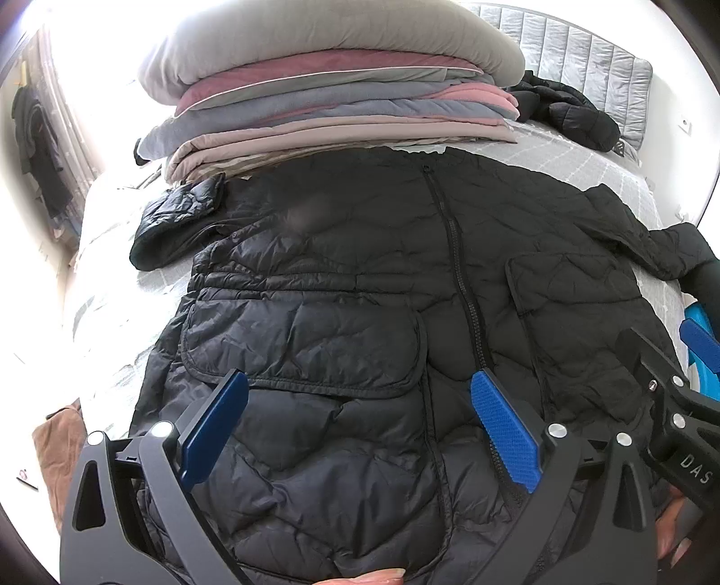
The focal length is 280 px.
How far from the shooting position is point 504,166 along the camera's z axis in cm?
45.5

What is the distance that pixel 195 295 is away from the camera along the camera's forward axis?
254 mm

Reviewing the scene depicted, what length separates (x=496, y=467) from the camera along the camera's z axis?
0.462ft

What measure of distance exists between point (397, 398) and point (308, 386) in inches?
2.45

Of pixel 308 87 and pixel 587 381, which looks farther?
pixel 308 87

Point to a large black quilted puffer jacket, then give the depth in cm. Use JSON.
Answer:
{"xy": [360, 279], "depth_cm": 26.5}

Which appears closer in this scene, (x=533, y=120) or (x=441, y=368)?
(x=441, y=368)

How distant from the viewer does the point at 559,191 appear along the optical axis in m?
0.396

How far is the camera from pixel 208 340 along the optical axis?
212 millimetres

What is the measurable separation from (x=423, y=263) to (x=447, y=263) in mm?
26

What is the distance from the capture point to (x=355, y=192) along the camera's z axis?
36.7cm

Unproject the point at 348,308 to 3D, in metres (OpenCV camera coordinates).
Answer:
(-0.007, 0.012, 0.225)

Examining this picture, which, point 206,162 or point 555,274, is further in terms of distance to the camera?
point 206,162

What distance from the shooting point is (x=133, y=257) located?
30.4 cm

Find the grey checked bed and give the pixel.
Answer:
[585,157]

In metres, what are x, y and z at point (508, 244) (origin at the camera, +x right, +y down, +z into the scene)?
(0.177, -0.057, 0.289)

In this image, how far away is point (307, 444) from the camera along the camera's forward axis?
15.7 centimetres

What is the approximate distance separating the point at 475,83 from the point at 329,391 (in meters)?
0.729

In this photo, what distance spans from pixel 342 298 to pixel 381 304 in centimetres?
3.6
